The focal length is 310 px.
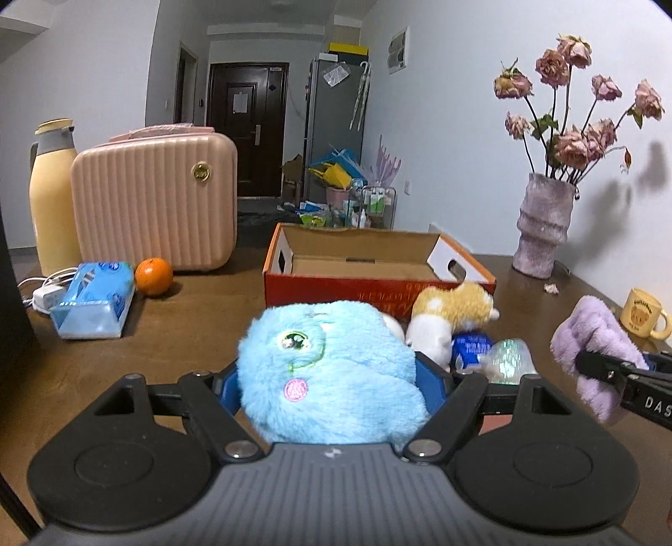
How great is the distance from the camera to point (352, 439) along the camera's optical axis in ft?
0.299

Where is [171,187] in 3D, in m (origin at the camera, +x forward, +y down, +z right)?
(0.434, -0.146, -0.258)

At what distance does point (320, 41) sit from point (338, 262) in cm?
464.1

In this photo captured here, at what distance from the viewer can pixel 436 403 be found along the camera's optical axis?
0.104 m

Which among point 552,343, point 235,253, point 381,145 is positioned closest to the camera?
point 552,343

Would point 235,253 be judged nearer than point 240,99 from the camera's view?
Yes

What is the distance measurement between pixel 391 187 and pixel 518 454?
222.3 cm

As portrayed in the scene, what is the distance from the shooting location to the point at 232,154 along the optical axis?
46.6 centimetres

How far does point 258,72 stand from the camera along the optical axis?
12.473ft

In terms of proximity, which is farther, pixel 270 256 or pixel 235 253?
pixel 235 253

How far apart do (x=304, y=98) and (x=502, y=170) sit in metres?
4.009

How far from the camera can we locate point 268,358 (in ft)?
0.377

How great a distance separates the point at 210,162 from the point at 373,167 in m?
2.372

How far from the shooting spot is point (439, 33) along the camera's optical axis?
130.6 cm

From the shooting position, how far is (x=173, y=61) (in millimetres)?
2297

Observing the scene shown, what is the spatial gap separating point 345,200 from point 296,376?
2538mm

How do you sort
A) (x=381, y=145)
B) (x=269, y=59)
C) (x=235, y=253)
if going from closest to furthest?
(x=235, y=253) < (x=381, y=145) < (x=269, y=59)

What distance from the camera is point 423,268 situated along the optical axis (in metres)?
0.623

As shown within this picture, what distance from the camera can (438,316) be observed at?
35.0cm

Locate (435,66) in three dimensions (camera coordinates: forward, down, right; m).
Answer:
(1.418, -1.214, 0.576)

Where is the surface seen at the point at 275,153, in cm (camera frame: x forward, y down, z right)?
(445.3, -193.0, -89.2)

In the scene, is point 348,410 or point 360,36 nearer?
point 348,410

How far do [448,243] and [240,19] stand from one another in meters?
4.513
